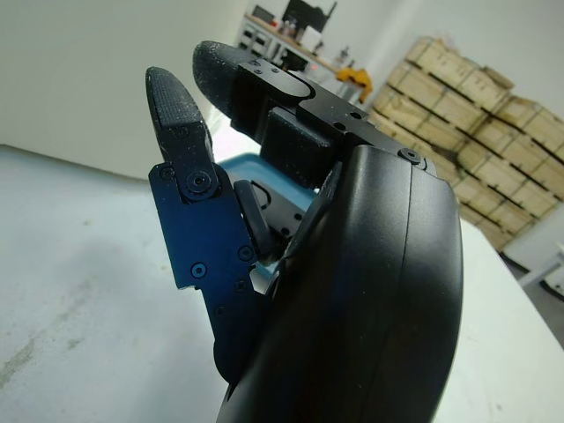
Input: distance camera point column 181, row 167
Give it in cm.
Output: 7.8 cm from the camera.
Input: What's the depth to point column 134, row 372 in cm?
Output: It's 14.9 cm away.
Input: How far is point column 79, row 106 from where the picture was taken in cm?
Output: It's roughly 18.8 cm from the lens.
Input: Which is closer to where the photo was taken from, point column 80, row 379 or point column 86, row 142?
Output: Closer: point column 80, row 379
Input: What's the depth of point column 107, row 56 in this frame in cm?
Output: Close to 17.2 cm.
